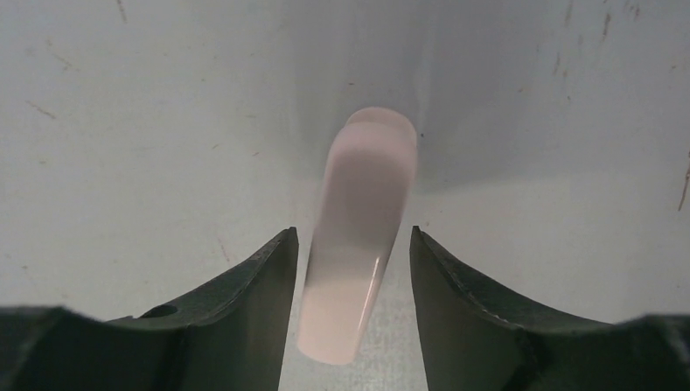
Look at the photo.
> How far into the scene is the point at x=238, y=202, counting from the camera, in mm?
181mm
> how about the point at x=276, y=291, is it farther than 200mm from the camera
No
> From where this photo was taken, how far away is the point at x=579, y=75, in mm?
138mm
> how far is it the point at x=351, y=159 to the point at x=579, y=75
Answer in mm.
95mm
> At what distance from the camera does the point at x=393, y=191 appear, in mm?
120mm
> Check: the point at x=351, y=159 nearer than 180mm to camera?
Yes
